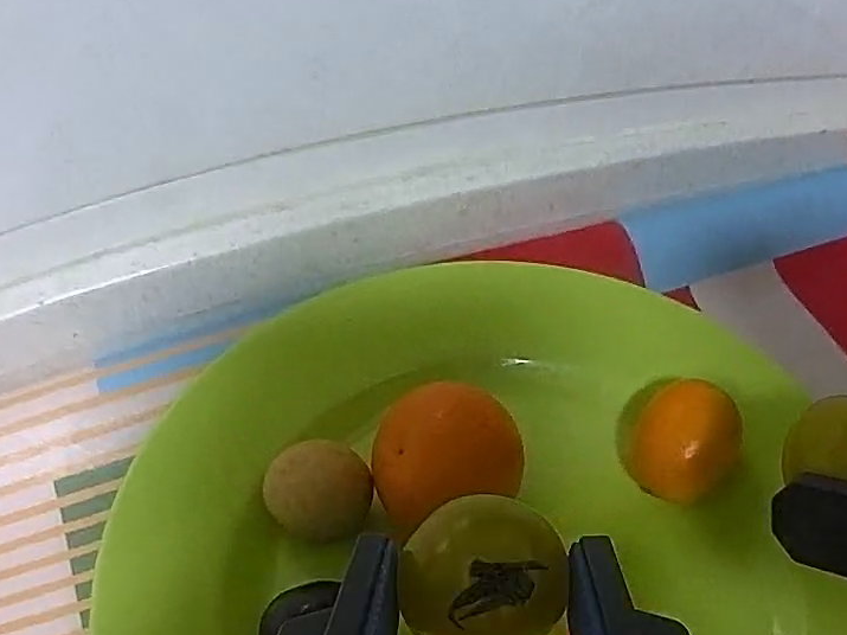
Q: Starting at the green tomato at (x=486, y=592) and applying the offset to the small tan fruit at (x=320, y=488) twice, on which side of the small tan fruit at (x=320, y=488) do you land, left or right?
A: left
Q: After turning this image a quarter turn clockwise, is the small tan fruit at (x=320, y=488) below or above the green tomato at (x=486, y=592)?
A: above
